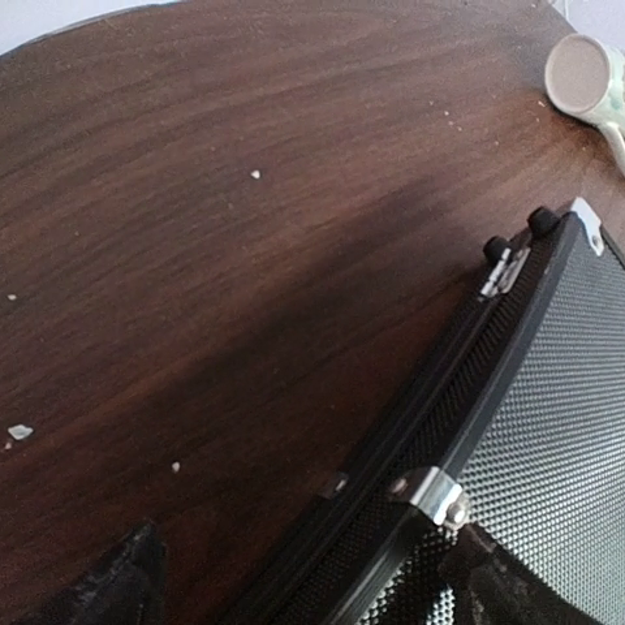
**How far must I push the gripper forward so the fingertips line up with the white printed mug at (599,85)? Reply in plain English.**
The forward distance from the fingertips along the tool axis to the white printed mug at (599,85) is 254 millimeters.

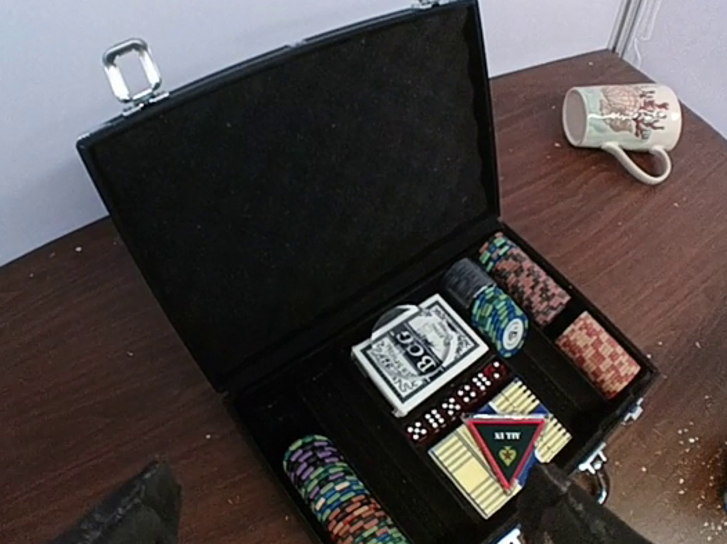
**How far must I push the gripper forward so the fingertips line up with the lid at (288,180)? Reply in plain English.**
The forward distance from the fingertips along the tool axis to the lid at (288,180) is 232 millimeters.

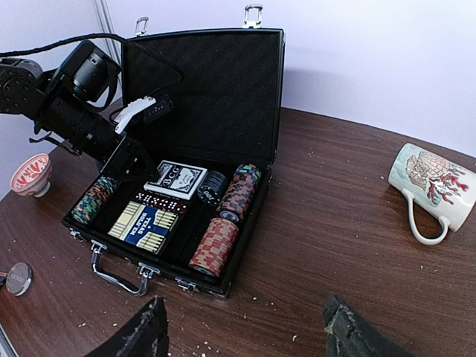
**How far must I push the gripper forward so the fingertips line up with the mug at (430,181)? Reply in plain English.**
The forward distance from the fingertips along the tool axis to the mug at (430,181) is 200 millimeters.

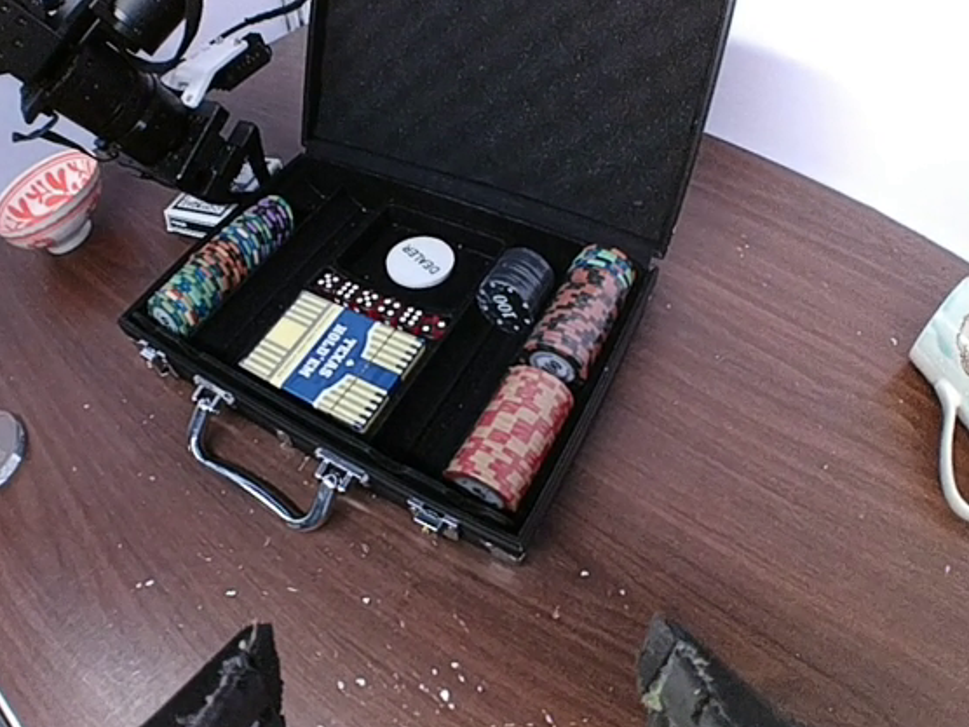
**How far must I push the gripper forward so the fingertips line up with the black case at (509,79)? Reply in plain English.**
The forward distance from the fingertips along the tool axis to the black case at (509,79) is 341 millimeters.

